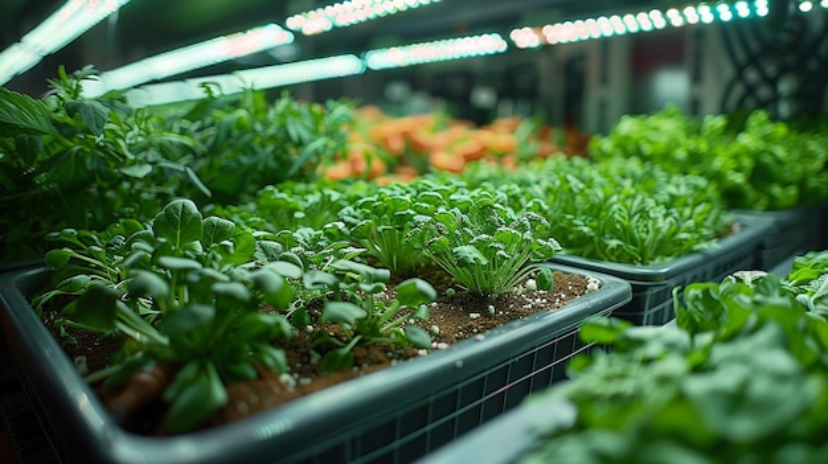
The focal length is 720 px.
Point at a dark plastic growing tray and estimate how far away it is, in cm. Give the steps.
Location: (679, 270)
Opposite edges: (554, 262), (761, 243)
Size in the image = sqrt((761 - 554)^2 + (262 - 243)^2) = 208 px
True size: about 32.0 cm
Distance from the camera = focal length * true size / size in the image = 720 * 32.0 / 208 = 110.8 cm
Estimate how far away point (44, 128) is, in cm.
101.8
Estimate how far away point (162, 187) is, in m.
1.23
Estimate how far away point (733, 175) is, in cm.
150.3
